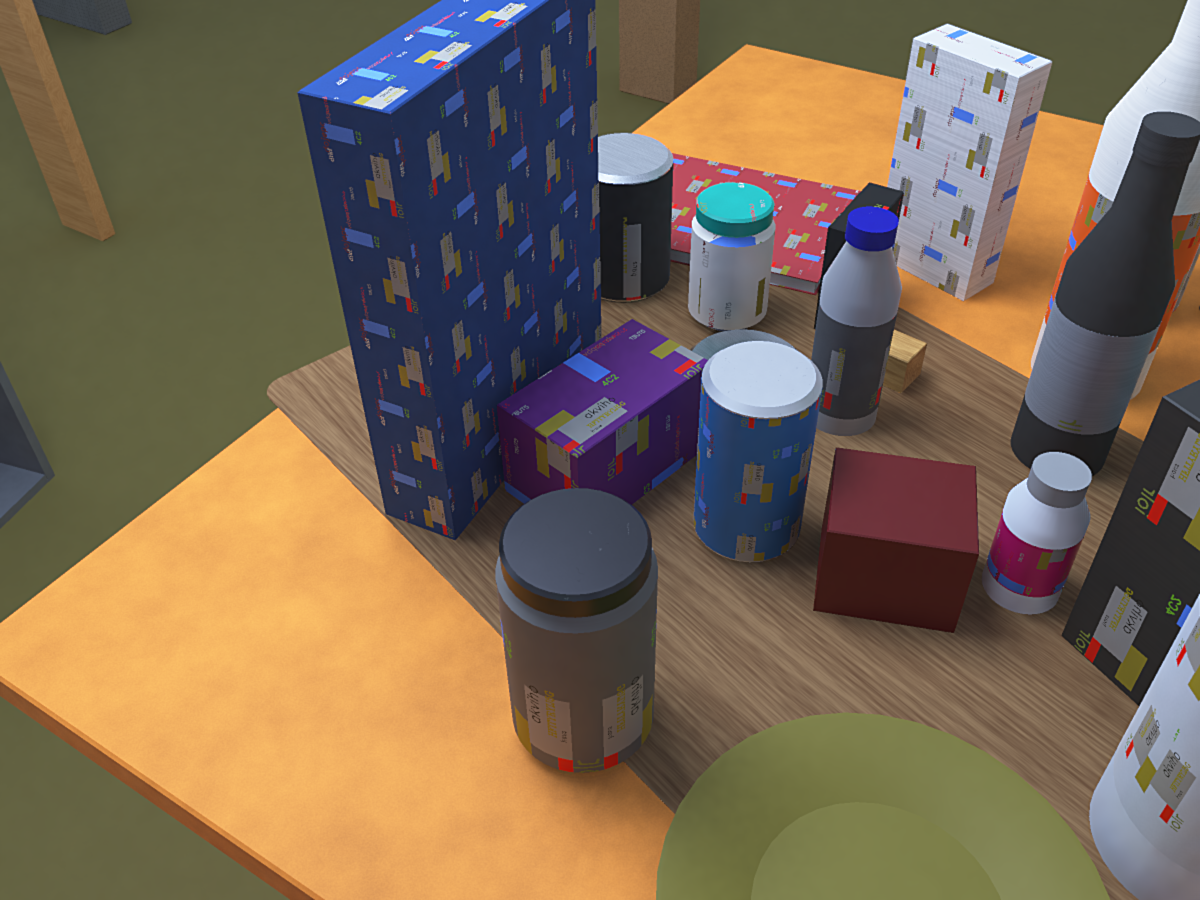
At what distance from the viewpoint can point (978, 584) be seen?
25.73 inches

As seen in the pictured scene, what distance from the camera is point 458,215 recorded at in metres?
0.574

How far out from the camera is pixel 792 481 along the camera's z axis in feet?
2.055

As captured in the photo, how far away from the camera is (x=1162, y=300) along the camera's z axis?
24.67 inches

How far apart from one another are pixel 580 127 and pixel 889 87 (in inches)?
23.43

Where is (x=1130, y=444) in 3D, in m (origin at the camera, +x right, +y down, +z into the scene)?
(0.354, -0.004, 0.741)

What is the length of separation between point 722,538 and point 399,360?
21.5 centimetres

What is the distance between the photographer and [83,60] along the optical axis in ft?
9.015

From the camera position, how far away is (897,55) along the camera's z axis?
2694 millimetres

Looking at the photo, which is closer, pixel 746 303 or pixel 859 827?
pixel 859 827

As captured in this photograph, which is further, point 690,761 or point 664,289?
point 664,289

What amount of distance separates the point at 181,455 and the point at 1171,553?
145.5 centimetres

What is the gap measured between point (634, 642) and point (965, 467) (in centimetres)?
24.1

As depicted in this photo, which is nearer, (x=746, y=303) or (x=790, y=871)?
(x=790, y=871)

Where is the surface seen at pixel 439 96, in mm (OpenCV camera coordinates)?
(-76, -168, 527)

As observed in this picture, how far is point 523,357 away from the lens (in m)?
0.695

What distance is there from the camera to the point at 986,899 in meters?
0.510
